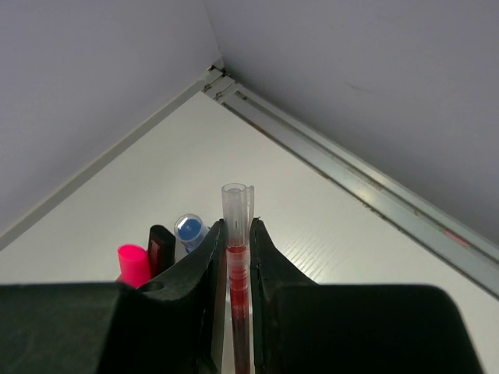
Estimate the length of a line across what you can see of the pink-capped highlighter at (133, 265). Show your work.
True span ≈ 2.0 cm
Edge pixels: (120, 266), (148, 265)
Apparent span = √((148 - 120)² + (266 - 265)²) = 28 px
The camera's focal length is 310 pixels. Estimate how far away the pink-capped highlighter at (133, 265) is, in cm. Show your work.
Distance from the camera = focal length × true span / apparent span = 310 × 2.0 / 28 = 22.1 cm
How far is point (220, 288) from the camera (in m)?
0.105
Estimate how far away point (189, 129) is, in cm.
43.2
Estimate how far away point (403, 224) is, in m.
0.310
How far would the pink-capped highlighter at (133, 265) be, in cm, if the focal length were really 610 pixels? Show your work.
Distance from the camera = focal length × true span / apparent span = 610 × 2.0 / 28 = 43.6 cm
